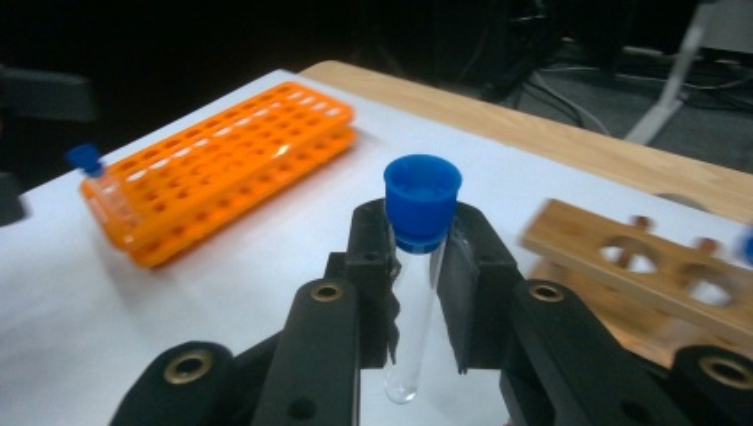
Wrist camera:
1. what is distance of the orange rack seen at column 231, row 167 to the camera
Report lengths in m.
About 0.35 metres.
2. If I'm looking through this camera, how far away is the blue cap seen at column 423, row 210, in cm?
That's 7 centimetres.
